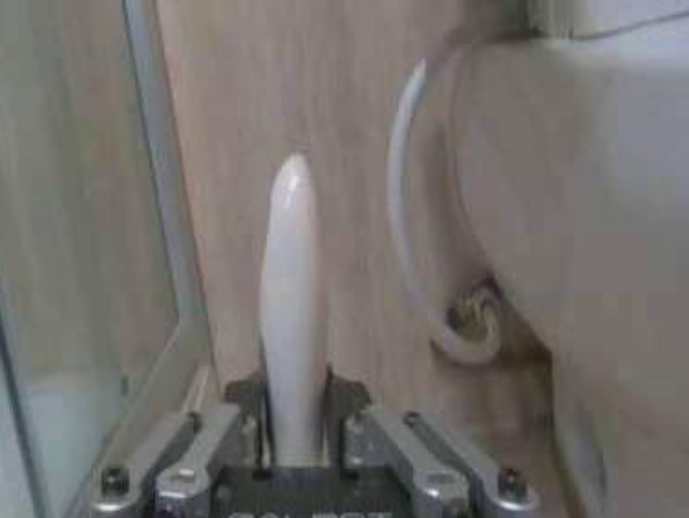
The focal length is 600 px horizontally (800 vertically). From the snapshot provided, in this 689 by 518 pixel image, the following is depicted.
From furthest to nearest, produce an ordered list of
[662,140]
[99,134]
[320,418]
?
[99,134], [662,140], [320,418]

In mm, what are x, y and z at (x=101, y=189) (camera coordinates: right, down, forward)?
(-289, -62, 670)

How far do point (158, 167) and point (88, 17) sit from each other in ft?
0.559

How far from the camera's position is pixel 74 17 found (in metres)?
0.636

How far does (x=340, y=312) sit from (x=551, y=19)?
465 millimetres

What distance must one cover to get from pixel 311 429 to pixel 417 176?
0.596m

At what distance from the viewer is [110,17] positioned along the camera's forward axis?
2.369 feet

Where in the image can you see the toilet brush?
(291, 297)

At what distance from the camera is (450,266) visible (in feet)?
2.528

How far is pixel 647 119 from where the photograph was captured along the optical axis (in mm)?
294

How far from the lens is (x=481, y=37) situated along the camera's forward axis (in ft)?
1.602

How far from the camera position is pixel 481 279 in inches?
30.56

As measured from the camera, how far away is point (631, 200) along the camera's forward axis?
31.5cm

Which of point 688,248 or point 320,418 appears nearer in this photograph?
point 320,418

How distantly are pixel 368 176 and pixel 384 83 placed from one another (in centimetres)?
9.0

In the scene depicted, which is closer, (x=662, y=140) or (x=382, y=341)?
(x=662, y=140)

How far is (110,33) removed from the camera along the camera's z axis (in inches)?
28.55

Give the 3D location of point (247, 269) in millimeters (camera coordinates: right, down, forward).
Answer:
(-132, 10, 785)
